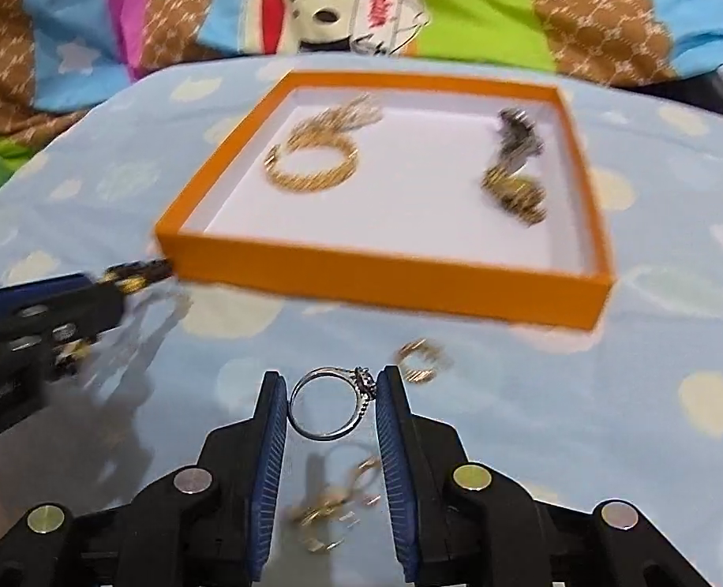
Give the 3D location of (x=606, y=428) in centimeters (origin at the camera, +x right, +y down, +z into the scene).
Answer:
(9.4, 5.2, 16.7)

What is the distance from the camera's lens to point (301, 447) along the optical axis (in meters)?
0.17

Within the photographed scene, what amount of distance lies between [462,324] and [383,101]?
215mm

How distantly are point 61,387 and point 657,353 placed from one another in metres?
0.27

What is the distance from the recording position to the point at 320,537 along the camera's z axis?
148mm

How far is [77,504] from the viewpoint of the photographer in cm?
15.5

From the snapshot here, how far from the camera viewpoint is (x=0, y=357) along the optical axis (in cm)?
9.2

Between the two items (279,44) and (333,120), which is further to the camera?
(279,44)

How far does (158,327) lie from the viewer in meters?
0.22

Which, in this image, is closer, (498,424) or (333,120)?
(498,424)

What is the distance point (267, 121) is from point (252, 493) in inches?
11.43

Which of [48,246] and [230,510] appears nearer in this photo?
[230,510]

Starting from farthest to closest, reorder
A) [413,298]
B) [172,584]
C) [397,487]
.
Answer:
[413,298] > [397,487] > [172,584]

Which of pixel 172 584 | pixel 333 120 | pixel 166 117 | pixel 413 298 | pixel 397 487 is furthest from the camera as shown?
pixel 166 117

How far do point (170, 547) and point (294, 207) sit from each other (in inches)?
9.03

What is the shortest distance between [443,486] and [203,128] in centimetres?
34.7

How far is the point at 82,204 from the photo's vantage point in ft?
0.97

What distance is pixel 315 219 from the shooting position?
26.4 cm

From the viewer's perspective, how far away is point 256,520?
0.238 feet

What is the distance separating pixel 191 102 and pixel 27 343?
34.6 cm

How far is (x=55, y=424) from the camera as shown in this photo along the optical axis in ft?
0.59

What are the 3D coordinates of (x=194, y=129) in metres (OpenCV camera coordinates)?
(-0.131, -0.129, 0.356)

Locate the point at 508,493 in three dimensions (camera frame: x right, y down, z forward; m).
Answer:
(0.026, 0.035, 0.079)
